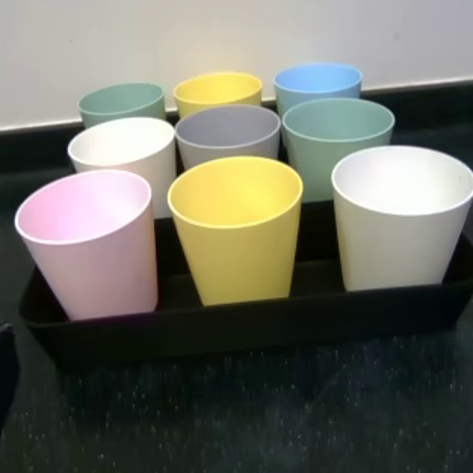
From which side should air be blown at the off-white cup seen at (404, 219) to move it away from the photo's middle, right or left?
left

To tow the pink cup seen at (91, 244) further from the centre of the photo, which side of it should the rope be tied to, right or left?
left

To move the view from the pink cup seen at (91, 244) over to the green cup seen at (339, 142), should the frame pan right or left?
right

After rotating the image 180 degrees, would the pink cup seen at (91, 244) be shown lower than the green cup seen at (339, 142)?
no

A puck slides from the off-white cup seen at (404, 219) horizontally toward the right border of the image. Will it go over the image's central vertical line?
no

